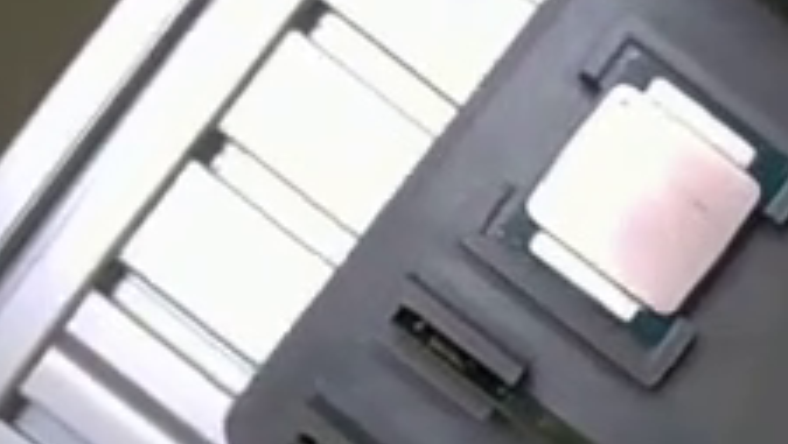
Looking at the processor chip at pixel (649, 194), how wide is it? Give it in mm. 41 millimetres
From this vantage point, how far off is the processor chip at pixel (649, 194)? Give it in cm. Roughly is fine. 31 centimetres
